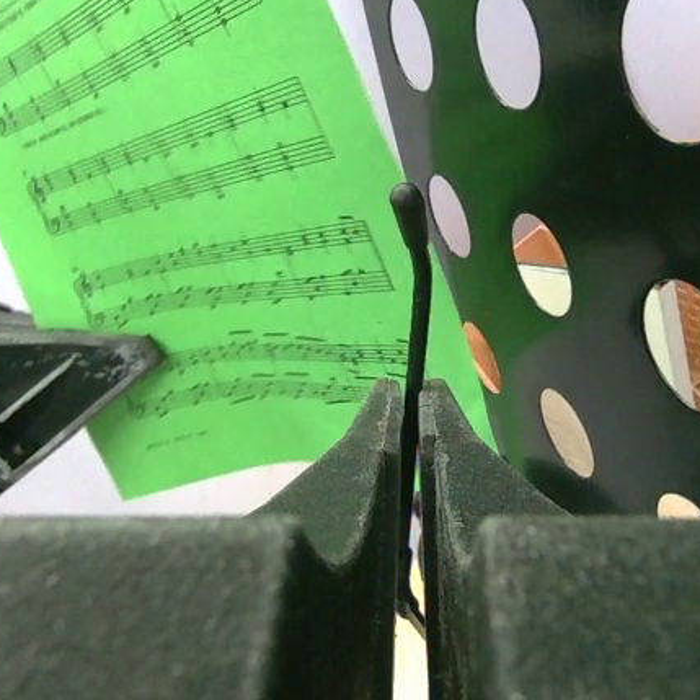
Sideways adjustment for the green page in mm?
left 103
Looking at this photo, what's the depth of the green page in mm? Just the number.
250
